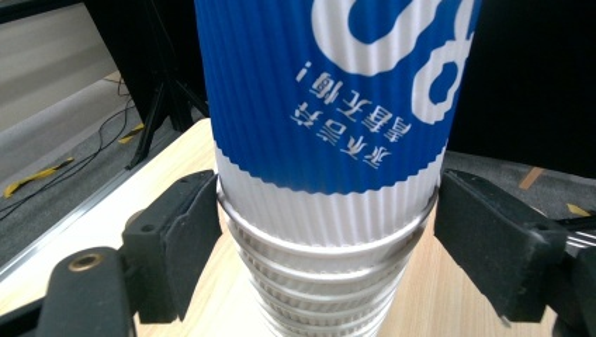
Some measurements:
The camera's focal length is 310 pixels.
1. Compute the depth of the white rims seen at [325, 249] in camera coordinates.
3.2 in
2. What's the depth to pixel [302, 284]?
3.5 in
3. What is the depth value of pixel [146, 38]?
49.9 in
4. How far is pixel [273, 195] from me, looking through this camera?
3.0 in
5. Estimate the distance that separates the white rims seen at [325, 249] and pixel [172, 40].
59.6 in
6. Estimate how far pixel [6, 159] lies from pixel [548, 136] in the physical scene.
94.6 in
